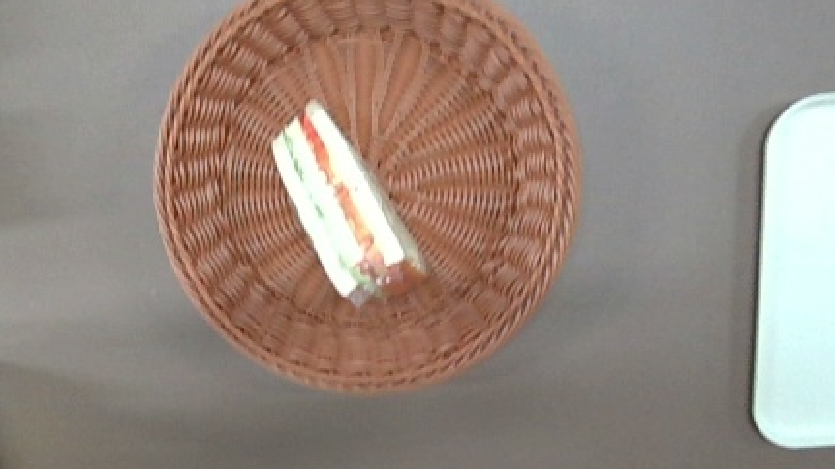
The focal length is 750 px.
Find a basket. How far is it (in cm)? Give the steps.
Pixel: (442, 90)
Endpoints: (155, 177), (578, 177)
Apparent size = 578 - 155 = 423 px
True size ~ 29.2 cm
Distance from the camera = focal length * true size / apparent size = 750 * 29.2 / 423 = 51.8 cm
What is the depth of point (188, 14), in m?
0.550
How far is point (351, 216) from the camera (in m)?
0.479
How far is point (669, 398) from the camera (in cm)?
59.7
